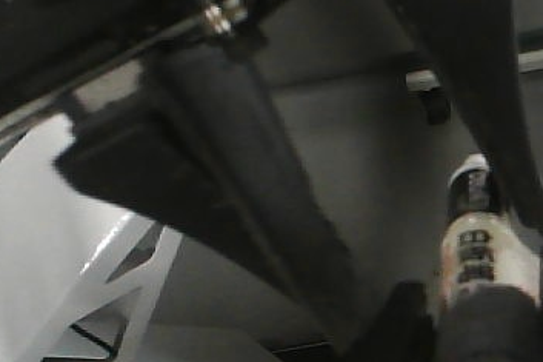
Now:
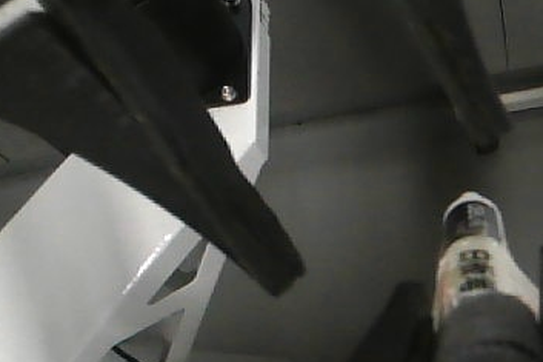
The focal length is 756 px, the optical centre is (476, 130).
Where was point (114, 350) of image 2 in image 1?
[72, 328]
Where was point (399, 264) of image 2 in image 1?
[351, 234]
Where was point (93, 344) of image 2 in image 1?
[51, 323]
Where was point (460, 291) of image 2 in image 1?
moved
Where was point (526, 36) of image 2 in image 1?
hidden
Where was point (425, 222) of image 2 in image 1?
[377, 192]
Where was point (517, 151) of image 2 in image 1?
hidden
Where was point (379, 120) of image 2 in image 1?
[329, 91]
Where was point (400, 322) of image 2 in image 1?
on the gripper
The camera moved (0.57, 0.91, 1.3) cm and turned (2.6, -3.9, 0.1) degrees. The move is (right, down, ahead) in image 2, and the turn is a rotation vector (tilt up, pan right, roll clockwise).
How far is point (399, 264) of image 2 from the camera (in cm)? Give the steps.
Match in image 1: (351, 234)
Lens distortion: small
With the camera's turn undone = (351, 234) rotated by (-2.6, 3.9, -0.1) degrees = (403, 268)
Parallax in x = 403 - 399 = 4 px, too small to triangulate
Estimated depth ≈ 117.5 cm
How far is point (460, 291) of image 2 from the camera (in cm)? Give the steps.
Match in image 1: it moved, so can't triangulate
Estimated depth ≈ 11.4 cm
